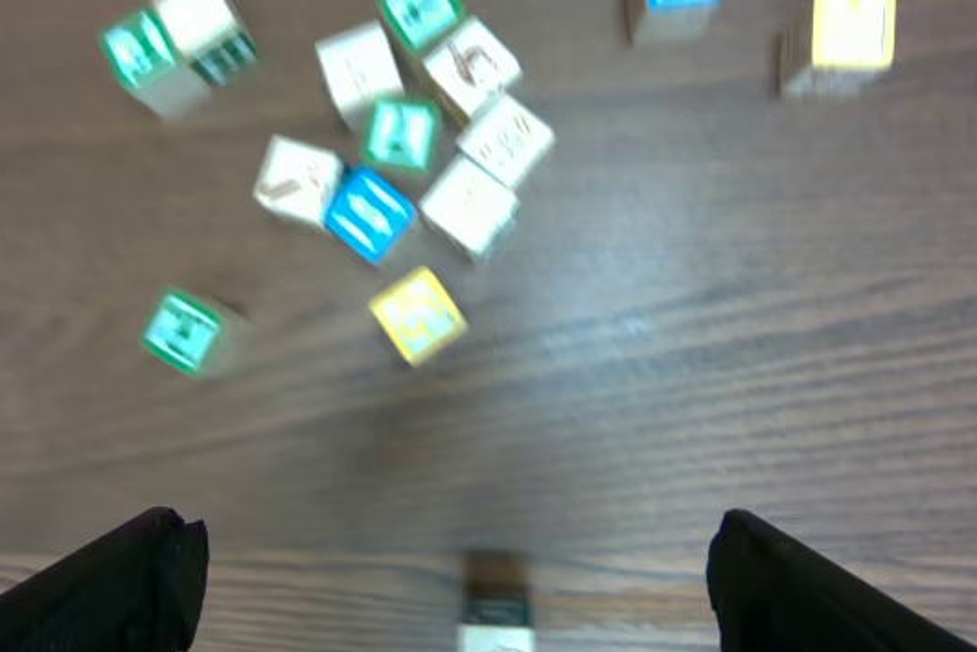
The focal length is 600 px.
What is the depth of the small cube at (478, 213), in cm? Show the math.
Physical size ≈ 3.5 cm
Edge pixels: (439, 180), (502, 233)
Size in pixels = √((502 − 439)² + (233 − 180)²) = 82 px
Distance from the camera = focal length × physical size ÷ size in pixels = 600 × 3.5 ÷ 82 = 25.6 cm
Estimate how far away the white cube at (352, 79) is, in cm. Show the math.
Physical size ≈ 3.1 cm
Edge pixels: (328, 88), (396, 65)
Size in pixels = √((396 − 328)² + (88 − 65)²) = 72 px
Distance from the camera = focal length × physical size ÷ size in pixels = 600 × 3.1 ÷ 72 = 25.8 cm
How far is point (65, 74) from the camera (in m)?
0.311
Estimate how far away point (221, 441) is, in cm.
29.1
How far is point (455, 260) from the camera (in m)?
0.281
